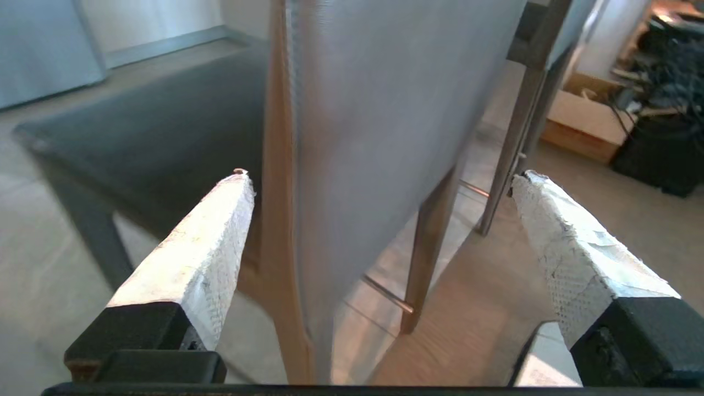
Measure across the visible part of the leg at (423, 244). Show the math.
Actual span ≈ 4.7 cm
Endpoints: (414, 241), (440, 249)
Span in the image = √((440 − 414)² + (249 − 241)²) = 27 px
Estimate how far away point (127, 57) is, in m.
1.730
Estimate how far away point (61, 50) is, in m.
1.428
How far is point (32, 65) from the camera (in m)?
1.381
